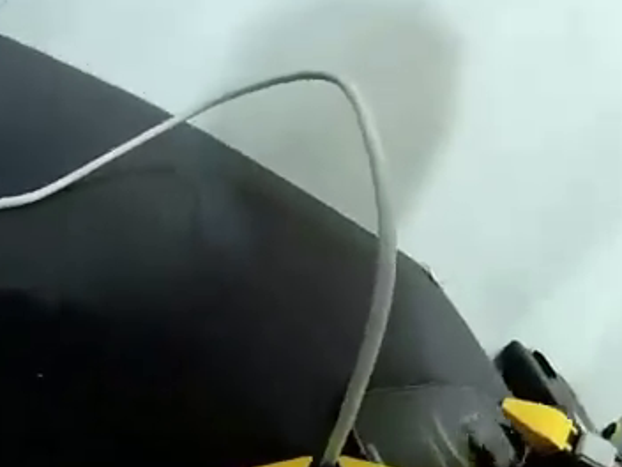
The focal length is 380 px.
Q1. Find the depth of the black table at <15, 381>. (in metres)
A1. Around 0.072 m.

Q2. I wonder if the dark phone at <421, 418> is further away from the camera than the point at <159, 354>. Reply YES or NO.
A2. YES.

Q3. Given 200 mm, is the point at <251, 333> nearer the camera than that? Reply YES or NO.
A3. YES.

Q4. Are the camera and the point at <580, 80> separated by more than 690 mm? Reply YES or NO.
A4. NO.

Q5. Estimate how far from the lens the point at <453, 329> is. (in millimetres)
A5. Around 409 mm.

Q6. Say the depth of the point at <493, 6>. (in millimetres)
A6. Around 319 mm.

